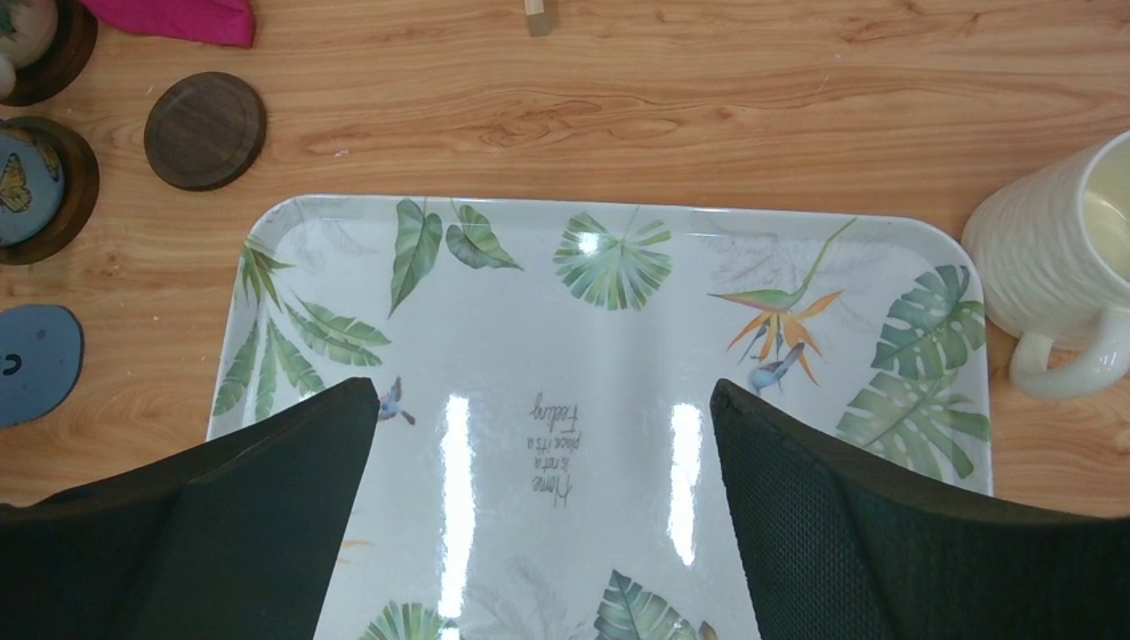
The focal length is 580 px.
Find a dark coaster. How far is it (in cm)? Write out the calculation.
Position in the image: (40, 332)
Edges: (41, 306), (41, 415)
Apparent size = 415 − 306 = 109 px
Physical size ≈ 7.6 cm
Distance from the camera = focal length × physical size ÷ apparent size = 580 × 7.6 ÷ 109 = 40.4 cm
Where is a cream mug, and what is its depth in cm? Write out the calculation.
Position in the image: (1045, 240)
Edges: (1046, 168), (1046, 398)
Apparent size = 398 − 168 = 230 px
Physical size ≈ 11.4 cm
Distance from the camera = focal length × physical size ÷ apparent size = 580 × 11.4 ÷ 230 = 28.7 cm
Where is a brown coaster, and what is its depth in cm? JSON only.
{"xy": [205, 127], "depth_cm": 40.5}
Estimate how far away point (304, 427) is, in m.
0.110
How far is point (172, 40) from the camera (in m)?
0.428
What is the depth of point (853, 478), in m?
0.083
